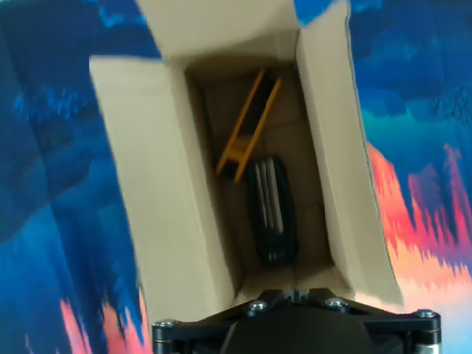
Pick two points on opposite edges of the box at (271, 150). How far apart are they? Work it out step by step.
Actual span ≈ 16.6 cm
Edges: (119, 178), (362, 134)
Span in the image = √((362 - 119)² + (178 - 134)²) = 247 px
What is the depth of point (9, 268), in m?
0.46
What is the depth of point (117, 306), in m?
0.47
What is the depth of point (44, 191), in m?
0.46
